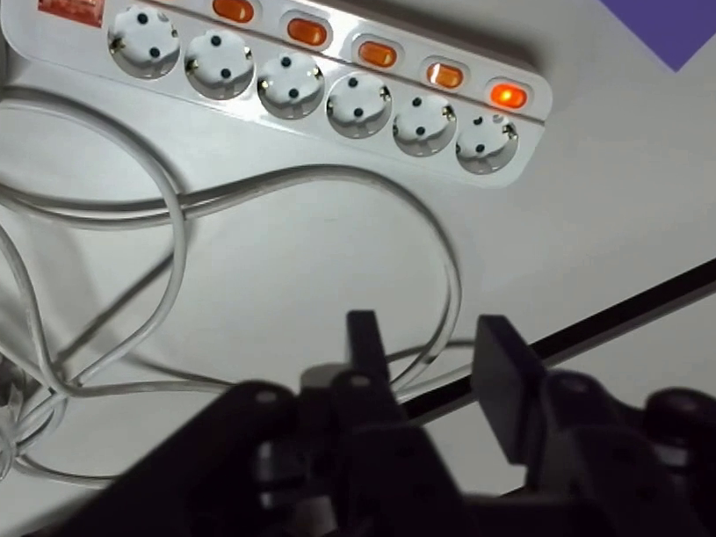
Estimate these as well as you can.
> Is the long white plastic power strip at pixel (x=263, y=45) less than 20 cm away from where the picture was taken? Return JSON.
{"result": false}
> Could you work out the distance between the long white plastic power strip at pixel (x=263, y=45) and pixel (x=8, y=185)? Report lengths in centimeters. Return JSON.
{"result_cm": 20.5}
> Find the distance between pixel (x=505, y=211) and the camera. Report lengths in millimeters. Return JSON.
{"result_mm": 479}
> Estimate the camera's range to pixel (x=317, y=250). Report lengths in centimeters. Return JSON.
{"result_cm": 47.6}
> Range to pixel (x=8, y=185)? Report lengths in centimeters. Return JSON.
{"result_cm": 42.0}
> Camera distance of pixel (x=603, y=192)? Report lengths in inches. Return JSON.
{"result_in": 18.9}
